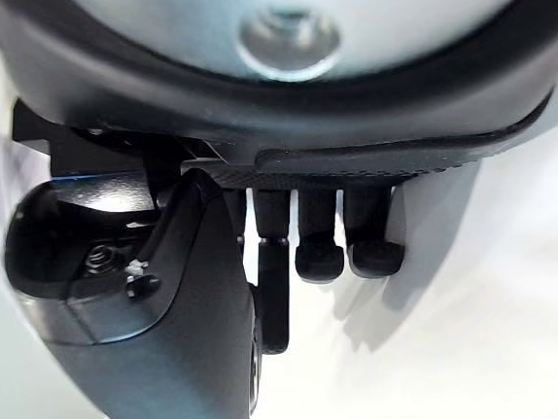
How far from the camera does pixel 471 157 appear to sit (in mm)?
68

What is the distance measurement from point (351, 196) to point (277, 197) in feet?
0.105

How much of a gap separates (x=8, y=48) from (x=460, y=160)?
0.300 feet

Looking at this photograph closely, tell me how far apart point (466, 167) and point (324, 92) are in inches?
2.92

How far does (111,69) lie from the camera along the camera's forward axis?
0.047 m

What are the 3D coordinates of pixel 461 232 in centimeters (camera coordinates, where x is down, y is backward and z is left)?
(0.8, -10.3, -6.3)

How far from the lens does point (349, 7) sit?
4.3 cm

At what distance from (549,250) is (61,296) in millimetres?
118

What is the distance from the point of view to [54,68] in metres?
0.048

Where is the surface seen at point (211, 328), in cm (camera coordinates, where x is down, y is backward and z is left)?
(2.5, -6.0, 1.4)

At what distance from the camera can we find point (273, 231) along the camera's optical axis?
13.4cm

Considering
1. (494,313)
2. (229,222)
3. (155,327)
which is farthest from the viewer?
(494,313)

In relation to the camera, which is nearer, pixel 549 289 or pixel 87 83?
pixel 87 83

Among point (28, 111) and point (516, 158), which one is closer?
point (28, 111)

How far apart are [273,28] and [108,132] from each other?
1.49 inches

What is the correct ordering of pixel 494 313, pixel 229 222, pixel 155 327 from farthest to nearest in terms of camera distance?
pixel 494 313, pixel 229 222, pixel 155 327

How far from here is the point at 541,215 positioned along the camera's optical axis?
87 millimetres

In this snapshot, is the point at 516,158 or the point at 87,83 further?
the point at 516,158

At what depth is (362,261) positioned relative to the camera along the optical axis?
0.359ft

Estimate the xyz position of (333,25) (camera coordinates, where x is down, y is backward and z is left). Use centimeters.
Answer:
(-2.6, -4.3, -0.8)

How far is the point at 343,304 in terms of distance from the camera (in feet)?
0.476

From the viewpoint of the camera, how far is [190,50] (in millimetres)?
45

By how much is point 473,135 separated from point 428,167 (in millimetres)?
11
